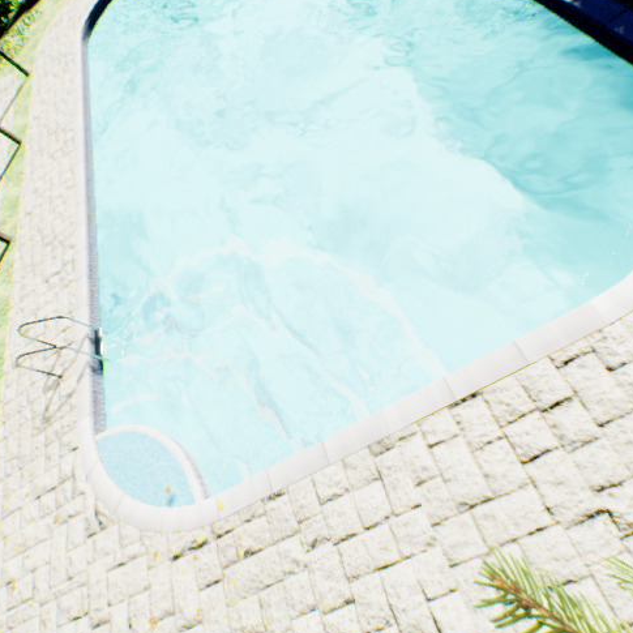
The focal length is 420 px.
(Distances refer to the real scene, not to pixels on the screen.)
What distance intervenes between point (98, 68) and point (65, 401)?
13.8m

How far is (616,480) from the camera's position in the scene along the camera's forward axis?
3.66 m

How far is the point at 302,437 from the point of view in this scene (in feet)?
21.3

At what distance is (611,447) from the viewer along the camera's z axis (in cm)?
377

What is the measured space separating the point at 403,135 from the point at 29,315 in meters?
9.51

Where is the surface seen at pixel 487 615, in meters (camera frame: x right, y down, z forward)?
(1.56, 2.72, 3.75)

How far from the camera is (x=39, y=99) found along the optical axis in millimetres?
15228

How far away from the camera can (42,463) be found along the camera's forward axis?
757 centimetres

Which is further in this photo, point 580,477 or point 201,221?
point 201,221

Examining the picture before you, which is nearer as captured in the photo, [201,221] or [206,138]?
[201,221]

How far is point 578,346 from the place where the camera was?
13.8 feet

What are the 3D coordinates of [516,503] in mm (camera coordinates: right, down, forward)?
(1923, 1795, 3961)

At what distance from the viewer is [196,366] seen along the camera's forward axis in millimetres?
7797

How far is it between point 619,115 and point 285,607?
8.11 meters

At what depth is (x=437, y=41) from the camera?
10.2 meters

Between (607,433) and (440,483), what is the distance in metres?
1.64

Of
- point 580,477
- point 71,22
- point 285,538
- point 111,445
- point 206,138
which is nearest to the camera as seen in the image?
point 580,477

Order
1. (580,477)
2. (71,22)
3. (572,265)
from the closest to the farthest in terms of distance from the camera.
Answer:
(580,477)
(572,265)
(71,22)

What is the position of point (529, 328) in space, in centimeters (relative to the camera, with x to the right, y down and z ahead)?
(328, 18, 634)

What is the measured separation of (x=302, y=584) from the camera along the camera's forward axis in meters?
4.65

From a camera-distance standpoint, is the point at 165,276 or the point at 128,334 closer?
the point at 128,334

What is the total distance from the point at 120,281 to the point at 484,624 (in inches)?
383

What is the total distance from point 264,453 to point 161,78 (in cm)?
1794
